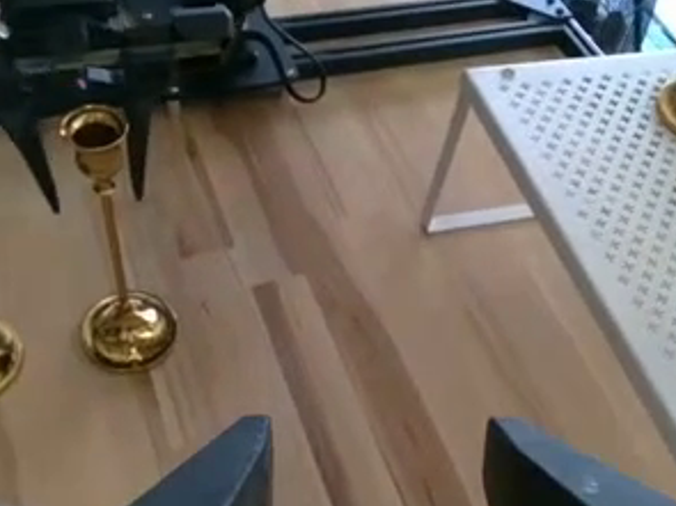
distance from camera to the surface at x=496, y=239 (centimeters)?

63.4 centimeters

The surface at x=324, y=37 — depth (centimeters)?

76.3 centimeters

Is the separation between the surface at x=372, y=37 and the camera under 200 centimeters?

yes

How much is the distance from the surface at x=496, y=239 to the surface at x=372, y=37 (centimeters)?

26.5 centimeters

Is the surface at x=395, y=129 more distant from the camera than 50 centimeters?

yes

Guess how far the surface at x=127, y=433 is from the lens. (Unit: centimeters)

48.1 centimeters

